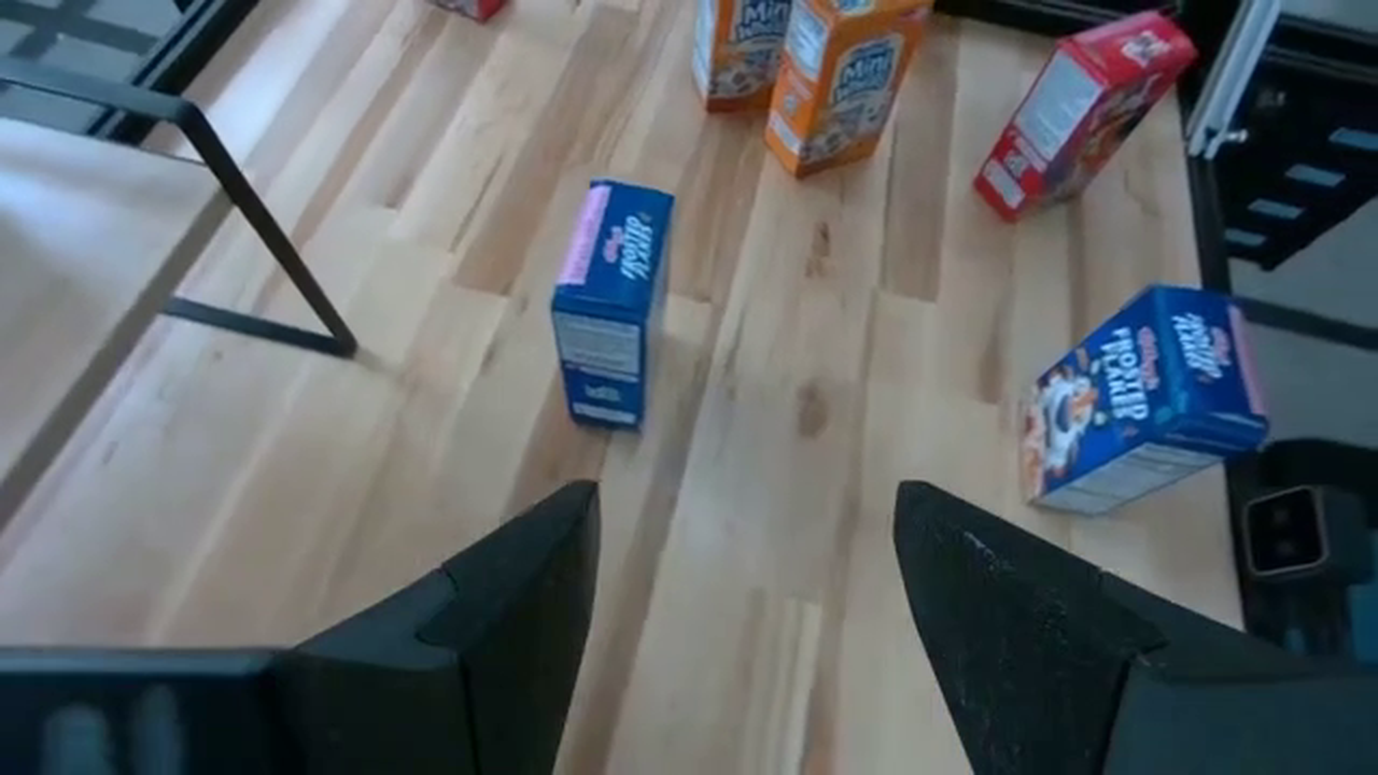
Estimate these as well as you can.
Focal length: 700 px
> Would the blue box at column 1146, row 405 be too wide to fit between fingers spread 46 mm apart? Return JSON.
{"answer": true}
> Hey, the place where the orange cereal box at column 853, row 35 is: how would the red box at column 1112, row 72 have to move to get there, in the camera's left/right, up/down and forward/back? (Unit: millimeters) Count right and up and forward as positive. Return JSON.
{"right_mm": -144, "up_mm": 27, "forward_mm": 14}
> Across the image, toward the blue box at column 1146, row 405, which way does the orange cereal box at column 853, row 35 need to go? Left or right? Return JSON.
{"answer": "right"}
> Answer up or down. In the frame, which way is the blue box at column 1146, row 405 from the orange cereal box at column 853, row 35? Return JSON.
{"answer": "down"}
